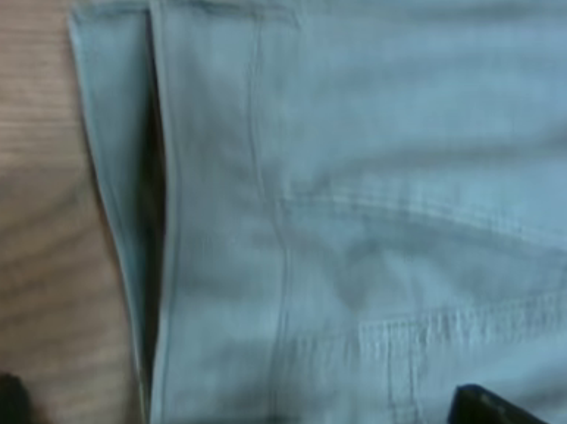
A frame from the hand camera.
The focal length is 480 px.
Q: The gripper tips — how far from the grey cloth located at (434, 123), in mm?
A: 154
